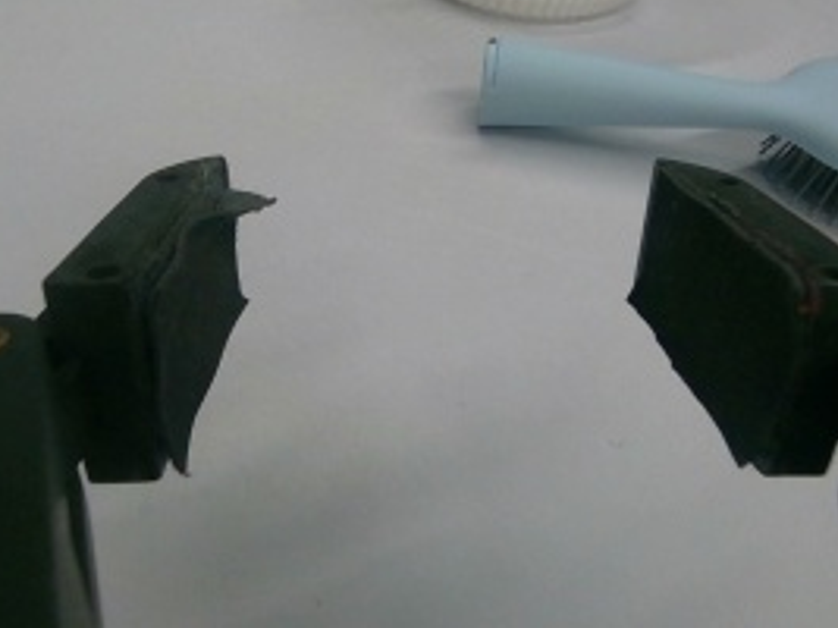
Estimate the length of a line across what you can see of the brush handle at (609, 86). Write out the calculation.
Real span ≈ 10.7 cm
Endpoints: (485, 82), (795, 92)
Apparent span = sqrt((795 - 485)^2 + (92 - 82)^2) = 310 px
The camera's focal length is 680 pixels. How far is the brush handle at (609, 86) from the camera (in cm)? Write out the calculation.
Depth = focal length * real span / apparent span = 680 * 10.7 / 310 = 23.5 cm
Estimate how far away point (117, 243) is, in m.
0.081
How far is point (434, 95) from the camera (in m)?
0.262
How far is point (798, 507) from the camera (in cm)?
15.8
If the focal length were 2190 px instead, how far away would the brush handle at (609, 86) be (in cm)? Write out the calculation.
Depth = focal length * real span / apparent span = 2190 * 10.7 / 310 = 75.6 cm
